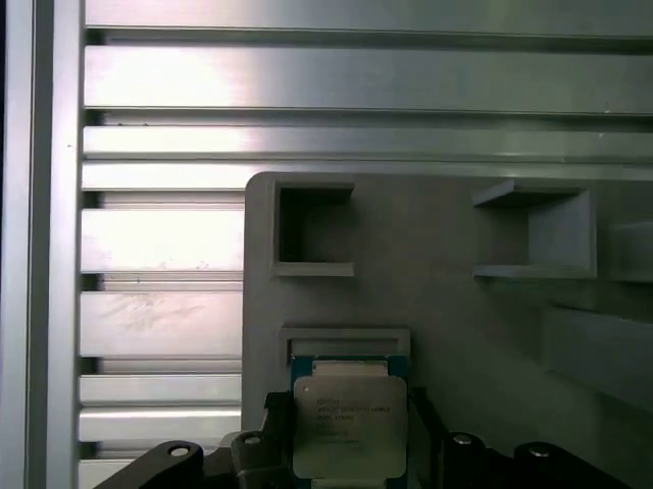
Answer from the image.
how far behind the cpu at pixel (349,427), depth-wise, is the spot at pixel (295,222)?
Just about 4.0 centimetres.
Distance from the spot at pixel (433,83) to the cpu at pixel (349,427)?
I'd say 16.4 centimetres.
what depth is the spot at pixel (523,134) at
Close to 20.2 centimetres.
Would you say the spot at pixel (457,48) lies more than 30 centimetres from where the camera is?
nope
